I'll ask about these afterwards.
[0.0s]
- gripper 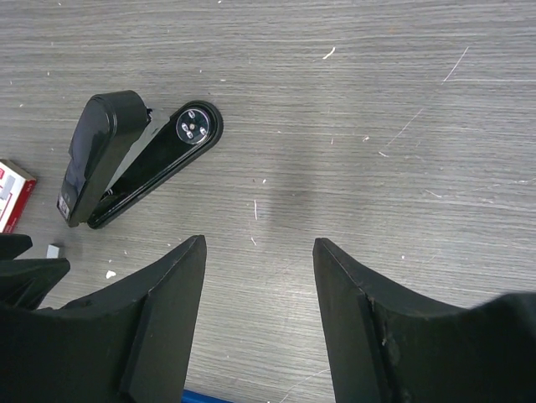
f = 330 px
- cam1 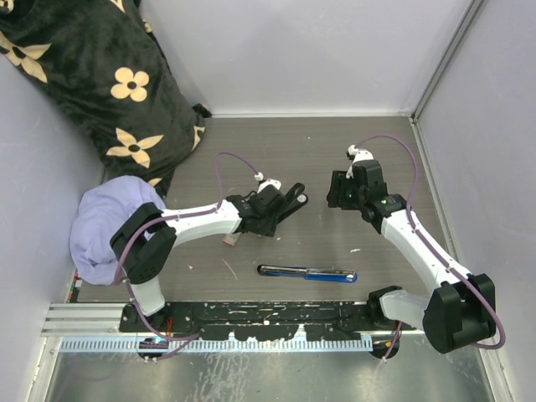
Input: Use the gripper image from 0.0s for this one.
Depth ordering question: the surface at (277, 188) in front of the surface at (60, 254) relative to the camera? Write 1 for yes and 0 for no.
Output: 1
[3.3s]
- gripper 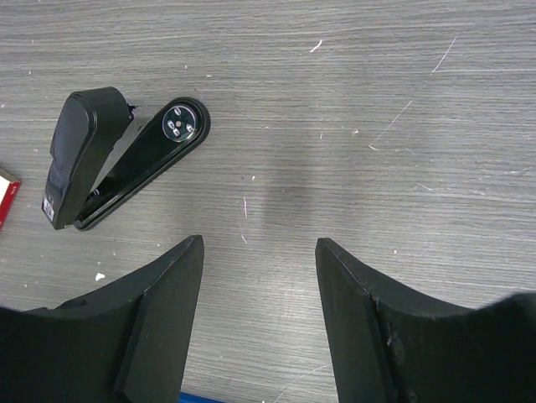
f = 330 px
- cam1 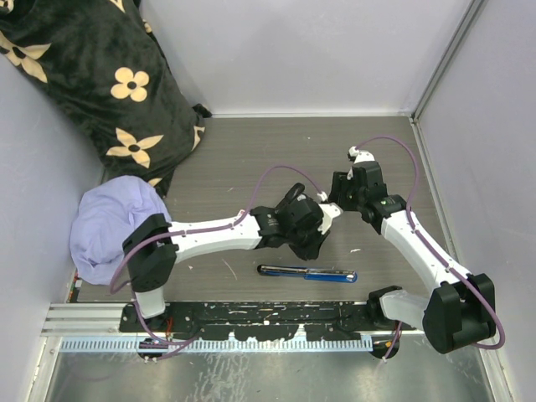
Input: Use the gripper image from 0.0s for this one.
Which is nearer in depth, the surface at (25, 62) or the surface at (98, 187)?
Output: The surface at (98, 187) is in front.
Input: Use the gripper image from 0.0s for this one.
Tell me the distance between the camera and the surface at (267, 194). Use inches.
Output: It's 10.8 inches away.
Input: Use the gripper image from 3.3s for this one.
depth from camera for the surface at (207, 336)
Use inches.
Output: Estimated at 11.3 inches.
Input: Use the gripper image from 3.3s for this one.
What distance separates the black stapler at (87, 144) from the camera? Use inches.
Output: Approximately 7.4 inches.
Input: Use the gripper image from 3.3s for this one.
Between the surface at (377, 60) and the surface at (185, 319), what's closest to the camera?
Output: The surface at (185, 319) is nearer.
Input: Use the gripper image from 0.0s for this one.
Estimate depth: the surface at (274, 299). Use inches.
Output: 10.9 inches, roughly.
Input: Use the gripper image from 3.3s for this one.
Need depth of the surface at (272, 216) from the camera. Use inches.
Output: It's about 10.5 inches away.
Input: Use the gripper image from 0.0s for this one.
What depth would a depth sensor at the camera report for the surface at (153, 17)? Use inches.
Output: About 11.1 inches from the camera.
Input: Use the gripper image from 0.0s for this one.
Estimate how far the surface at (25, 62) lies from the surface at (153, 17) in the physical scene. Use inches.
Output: Looks like 5.4 inches.
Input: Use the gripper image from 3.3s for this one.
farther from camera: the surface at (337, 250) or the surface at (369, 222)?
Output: The surface at (369, 222) is further.
